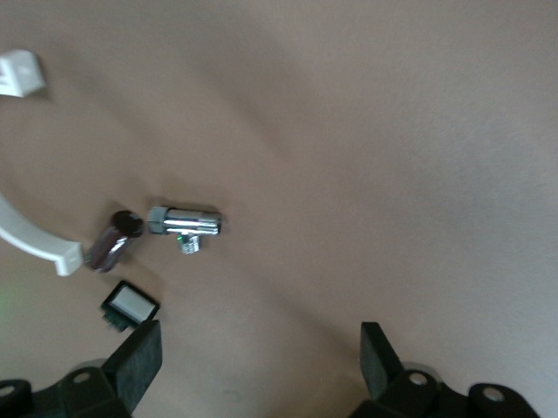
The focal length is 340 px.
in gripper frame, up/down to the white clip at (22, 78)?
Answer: up: 150 millimetres
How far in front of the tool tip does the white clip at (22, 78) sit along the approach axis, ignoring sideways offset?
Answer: roughly 87 millimetres
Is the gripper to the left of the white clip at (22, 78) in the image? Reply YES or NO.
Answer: NO
